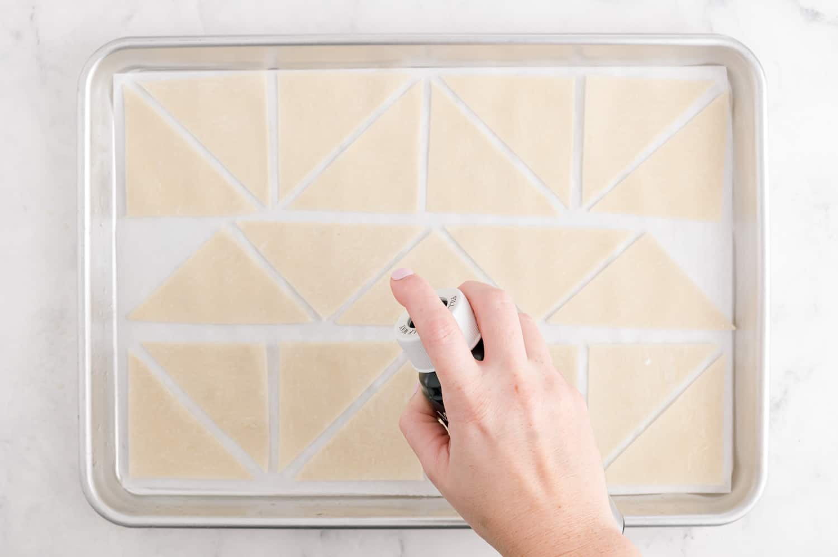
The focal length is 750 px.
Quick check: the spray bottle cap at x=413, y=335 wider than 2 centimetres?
Yep.
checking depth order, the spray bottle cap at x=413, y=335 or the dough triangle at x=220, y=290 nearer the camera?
The spray bottle cap.
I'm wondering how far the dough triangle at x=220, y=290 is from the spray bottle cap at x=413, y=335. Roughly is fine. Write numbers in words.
Nineteen centimetres.
